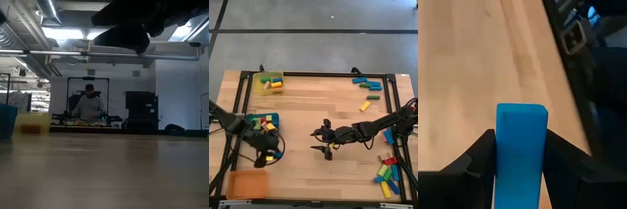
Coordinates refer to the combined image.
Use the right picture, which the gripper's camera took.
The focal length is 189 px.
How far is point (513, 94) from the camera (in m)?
0.29
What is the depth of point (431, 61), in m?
0.27
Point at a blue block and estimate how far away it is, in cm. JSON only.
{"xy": [521, 152], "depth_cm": 8.7}
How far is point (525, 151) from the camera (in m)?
0.09
